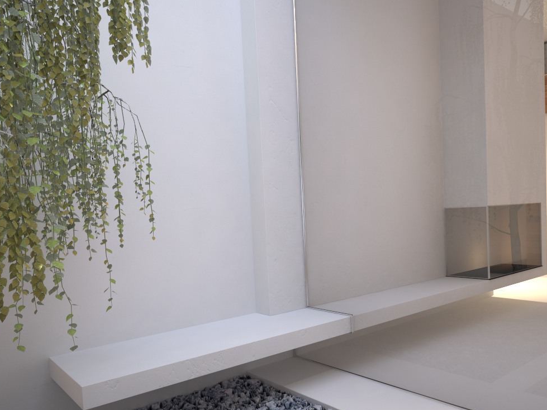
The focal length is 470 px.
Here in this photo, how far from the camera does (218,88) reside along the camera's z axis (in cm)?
335

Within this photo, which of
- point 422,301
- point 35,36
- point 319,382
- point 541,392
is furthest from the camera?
point 319,382

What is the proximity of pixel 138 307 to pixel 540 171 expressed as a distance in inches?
92.6

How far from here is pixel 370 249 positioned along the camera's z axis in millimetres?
2794

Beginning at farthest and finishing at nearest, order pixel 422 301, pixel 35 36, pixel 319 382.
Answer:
pixel 319 382 > pixel 422 301 > pixel 35 36

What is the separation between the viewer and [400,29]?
255 cm

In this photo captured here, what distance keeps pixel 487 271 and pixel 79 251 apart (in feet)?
7.12

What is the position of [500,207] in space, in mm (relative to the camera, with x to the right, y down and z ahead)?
(1031, 3, 2002)

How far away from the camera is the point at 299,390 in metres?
2.83

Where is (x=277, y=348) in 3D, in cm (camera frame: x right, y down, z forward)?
(4, 81, 269)

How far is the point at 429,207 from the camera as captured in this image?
2.39 meters

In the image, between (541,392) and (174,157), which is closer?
(541,392)

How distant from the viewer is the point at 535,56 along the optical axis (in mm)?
1850

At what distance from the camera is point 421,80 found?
2.43 metres

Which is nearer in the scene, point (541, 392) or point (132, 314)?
point (541, 392)

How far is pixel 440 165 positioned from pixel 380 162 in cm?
46

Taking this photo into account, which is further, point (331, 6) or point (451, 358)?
point (331, 6)

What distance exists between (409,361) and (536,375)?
799mm

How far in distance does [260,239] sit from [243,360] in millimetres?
938

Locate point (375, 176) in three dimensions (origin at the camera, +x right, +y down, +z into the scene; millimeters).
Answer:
(586, -174, 2744)

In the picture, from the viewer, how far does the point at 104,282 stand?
2963mm

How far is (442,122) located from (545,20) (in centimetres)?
67

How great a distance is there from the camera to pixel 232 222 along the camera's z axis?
3.35 metres
